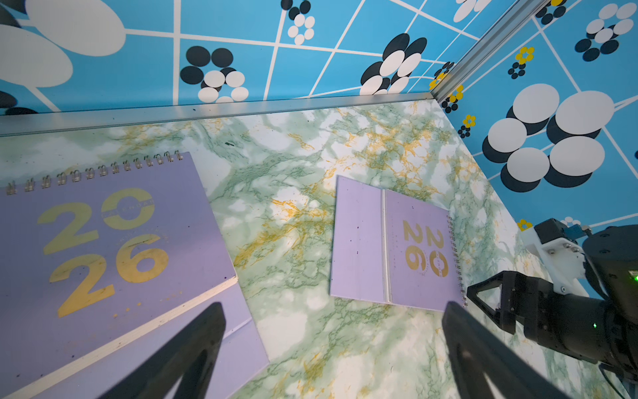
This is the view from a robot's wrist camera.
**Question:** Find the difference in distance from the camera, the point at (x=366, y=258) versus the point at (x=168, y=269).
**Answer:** The point at (x=366, y=258) is farther by 10.7 cm.

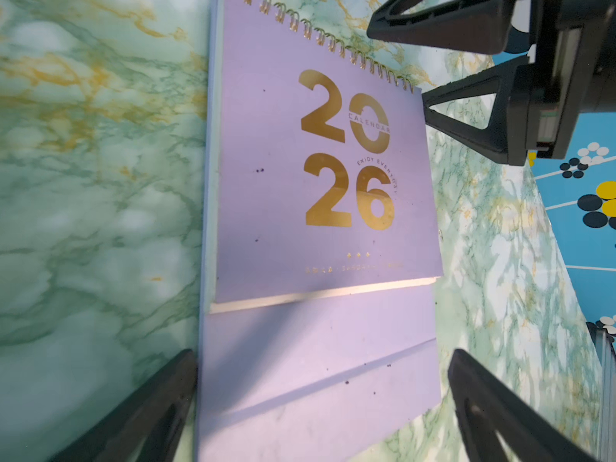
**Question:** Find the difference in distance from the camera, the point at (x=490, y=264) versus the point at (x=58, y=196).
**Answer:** The point at (x=490, y=264) is farther by 16.4 cm.

